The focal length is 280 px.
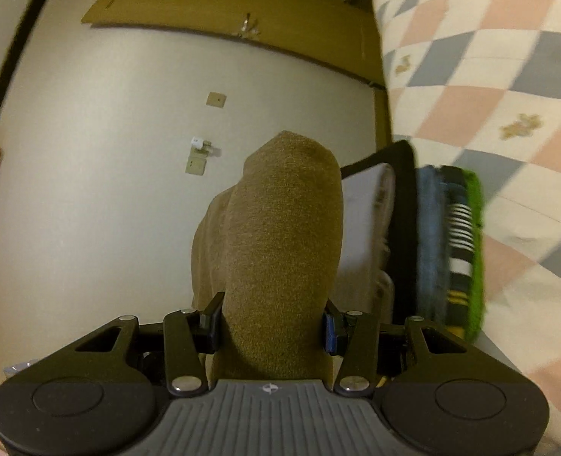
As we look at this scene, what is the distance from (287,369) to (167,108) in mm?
1497

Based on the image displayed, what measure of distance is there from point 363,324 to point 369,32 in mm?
2380

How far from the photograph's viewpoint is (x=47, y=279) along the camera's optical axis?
984 millimetres

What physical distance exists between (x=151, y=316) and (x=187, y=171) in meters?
0.691

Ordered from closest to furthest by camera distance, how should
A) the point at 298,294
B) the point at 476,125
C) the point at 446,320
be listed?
the point at 298,294, the point at 446,320, the point at 476,125

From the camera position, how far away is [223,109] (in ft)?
4.542

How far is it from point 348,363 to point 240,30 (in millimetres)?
1830

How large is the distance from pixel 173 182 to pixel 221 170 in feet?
0.786

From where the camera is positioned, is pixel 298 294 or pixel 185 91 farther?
pixel 185 91

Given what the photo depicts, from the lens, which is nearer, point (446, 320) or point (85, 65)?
point (446, 320)

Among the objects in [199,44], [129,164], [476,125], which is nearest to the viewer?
[476,125]

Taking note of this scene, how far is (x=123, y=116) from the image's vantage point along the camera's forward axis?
121.4cm

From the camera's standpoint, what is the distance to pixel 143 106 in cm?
125.4

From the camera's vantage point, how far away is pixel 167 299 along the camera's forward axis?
1160 mm

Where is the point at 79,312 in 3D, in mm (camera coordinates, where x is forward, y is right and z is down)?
(1017, -922, 383)

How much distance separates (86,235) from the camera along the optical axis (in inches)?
42.68

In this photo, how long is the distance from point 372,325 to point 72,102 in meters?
1.718

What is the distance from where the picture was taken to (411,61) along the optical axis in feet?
1.665

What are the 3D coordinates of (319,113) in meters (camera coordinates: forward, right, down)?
(1.565, 0.232, -0.676)

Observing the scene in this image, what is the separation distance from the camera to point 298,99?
1538 mm

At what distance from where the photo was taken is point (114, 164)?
46.16 inches

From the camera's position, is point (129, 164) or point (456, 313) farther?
point (129, 164)

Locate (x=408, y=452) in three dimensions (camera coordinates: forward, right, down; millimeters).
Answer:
(36, 24, 41)
